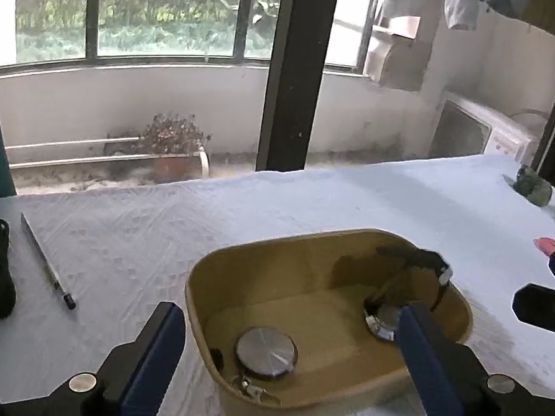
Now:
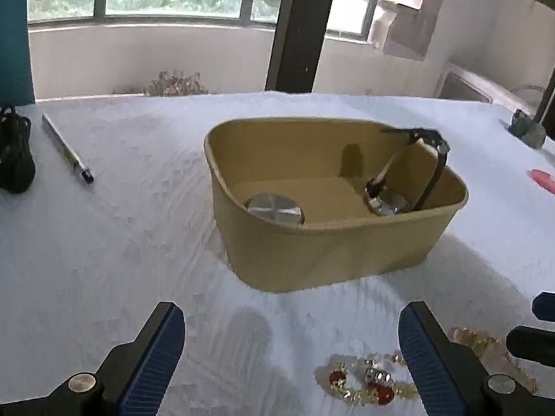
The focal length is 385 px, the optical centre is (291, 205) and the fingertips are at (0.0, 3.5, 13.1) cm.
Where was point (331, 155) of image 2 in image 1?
[326, 269]
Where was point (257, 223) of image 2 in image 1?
[243, 402]
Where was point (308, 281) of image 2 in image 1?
out of view
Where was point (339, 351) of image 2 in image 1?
out of view
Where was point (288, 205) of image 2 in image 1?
[279, 341]
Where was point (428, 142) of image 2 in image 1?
[431, 267]
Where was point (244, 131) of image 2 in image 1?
[228, 260]
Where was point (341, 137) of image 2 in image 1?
[337, 249]
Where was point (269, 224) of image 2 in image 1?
[255, 403]
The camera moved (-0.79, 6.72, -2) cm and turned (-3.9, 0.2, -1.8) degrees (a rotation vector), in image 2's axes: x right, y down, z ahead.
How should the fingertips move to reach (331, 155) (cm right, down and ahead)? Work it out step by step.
Same point in image 1: (326, 269)
Lens distortion: small
Corrected for the turn = (326, 269) rotated by (3.9, -0.2, 1.8) degrees = (323, 243)
Parallax in y = 243 - 155 = 88 px
Pixels from centre = 243 - 205 = 38 px
Depth = (focal length × move down - pixels from centre × move ahead) / parallax = (385 × 6.72 - 38 × (-2)) / 88 = (2587.2 - (-76)) / 88 = 2663.2 / 88 = 30.3 cm
Right of the camera = (x - centre x) × depth / focal length = (331 - 291) × 30.3 / 385 = 3.1 cm
Down from the camera = (y - centre y) × depth / focal length = (155 - 205) × 30.3 / 385 = -3.9 cm
Offset = (right, down, depth) - fingertips = (3.1, -3.9, 30.3) - (0.0, 3.5, 13.1) = (3.1, -7.4, 17.2) cm
Between the fingers? no
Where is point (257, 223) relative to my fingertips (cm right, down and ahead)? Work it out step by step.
Same point in image 1: (243, 402)
Lens distortion: too large to triangulate
Depth by eye ≈ 17.9 cm
Right of the camera = (x - centre x) × depth / focal length = (257 - 291) × 17.9 / 385 = -1.6 cm
Down from the camera = (y - centre y) × depth / focal length = (223 - 205) × 17.9 / 385 = 0.8 cm
Offset = (right, down, depth) - fingertips = (-1.6, 0.8, 17.9) - (0.0, 3.5, 13.1) = (-1.6, -2.7, 4.8) cm
Between the fingers? no
